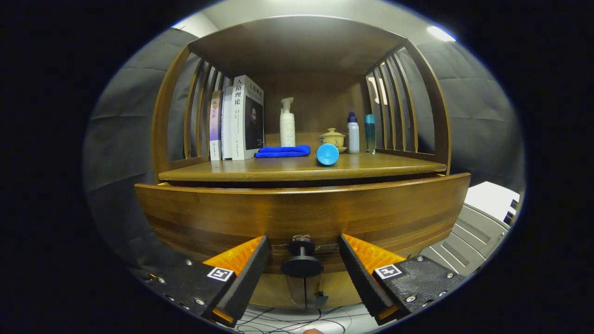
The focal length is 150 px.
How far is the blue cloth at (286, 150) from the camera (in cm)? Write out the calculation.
Physical size ≈ 14.3 cm
Edge pixels: (256, 152), (310, 150)
Apparent size = √((310 − 256)² + (152 − 150)²) = 54 px
Distance from the camera = focal length × physical size / apparent size = 150 × 14.3 / 54 = 39.7 cm
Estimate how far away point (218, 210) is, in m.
0.135
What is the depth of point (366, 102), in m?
0.503
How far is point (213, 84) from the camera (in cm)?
33.9
